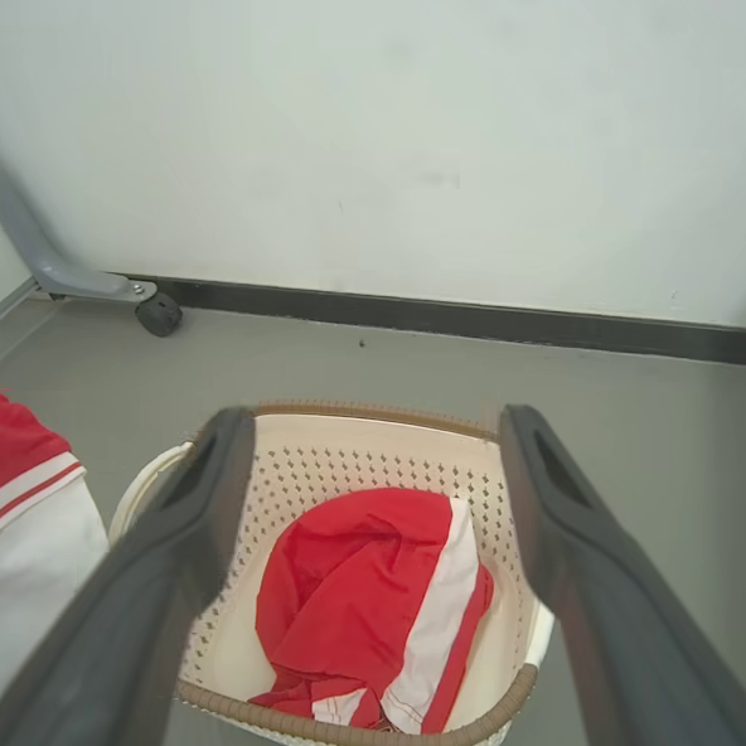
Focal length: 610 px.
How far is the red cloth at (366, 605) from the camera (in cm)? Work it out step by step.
True size ≈ 18.6 cm
Edge pixels: (261, 589), (478, 622)
Apparent size = √((478 - 261)² + (622 - 589)²) = 219 px
Distance from the camera = focal length × true size / apparent size = 610 × 18.6 / 219 = 51.8 cm
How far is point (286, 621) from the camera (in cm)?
50.2
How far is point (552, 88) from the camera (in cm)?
52.3
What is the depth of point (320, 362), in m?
0.750
